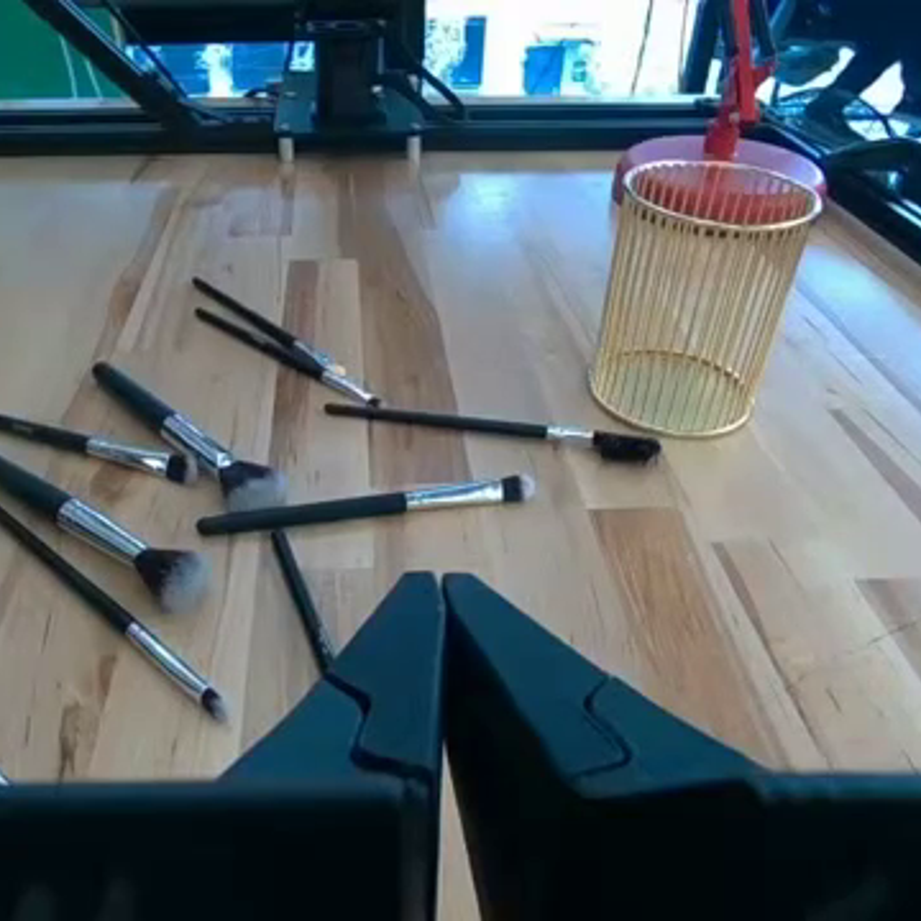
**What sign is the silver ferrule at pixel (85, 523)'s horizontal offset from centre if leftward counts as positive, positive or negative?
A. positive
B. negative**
A

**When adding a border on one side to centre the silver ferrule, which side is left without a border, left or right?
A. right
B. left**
A

